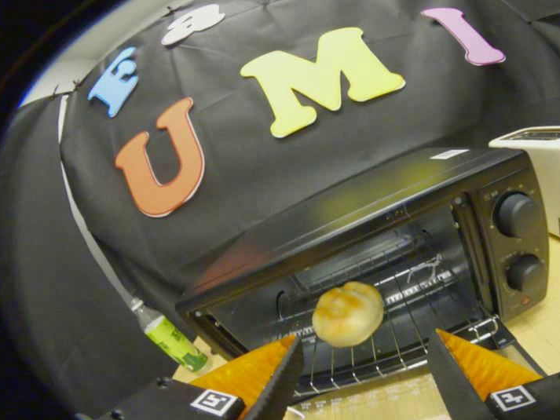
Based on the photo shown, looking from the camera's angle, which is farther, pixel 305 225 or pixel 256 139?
pixel 256 139

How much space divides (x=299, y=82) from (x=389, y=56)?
23.9cm

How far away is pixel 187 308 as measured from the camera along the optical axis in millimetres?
205

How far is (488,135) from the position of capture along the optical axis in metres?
0.452

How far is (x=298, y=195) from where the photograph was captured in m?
0.571

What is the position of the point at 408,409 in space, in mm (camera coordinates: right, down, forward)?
(99, 212, 145)

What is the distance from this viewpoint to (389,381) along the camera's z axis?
19.4 cm

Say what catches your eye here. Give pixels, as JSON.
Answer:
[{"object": "toaster oven", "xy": [404, 224]}]

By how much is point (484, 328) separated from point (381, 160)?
452mm

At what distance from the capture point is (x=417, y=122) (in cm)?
49.2

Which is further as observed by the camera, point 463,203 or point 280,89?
point 280,89

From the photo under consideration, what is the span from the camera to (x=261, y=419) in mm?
64

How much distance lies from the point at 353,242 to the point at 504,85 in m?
0.727

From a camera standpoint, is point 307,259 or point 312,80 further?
point 312,80

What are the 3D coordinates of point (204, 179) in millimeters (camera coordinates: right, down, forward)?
(-195, -91, 633)

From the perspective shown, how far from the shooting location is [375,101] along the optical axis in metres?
0.520

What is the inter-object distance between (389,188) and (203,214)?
522 millimetres

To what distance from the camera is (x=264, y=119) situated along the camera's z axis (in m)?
0.595
